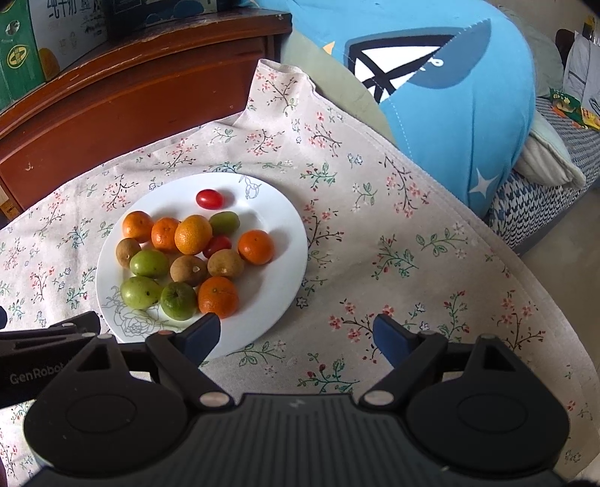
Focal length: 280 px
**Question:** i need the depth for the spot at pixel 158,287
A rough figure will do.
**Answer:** About 8 inches from the camera.

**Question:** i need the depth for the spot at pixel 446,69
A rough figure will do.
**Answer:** About 5 inches from the camera.

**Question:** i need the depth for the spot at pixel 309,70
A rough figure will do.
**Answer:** About 11 inches from the camera.

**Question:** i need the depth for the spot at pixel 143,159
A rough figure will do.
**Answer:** About 13 inches from the camera.

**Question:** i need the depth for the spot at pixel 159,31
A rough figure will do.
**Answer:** About 9 inches from the camera.

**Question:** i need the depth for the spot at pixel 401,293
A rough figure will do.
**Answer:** About 9 inches from the camera.

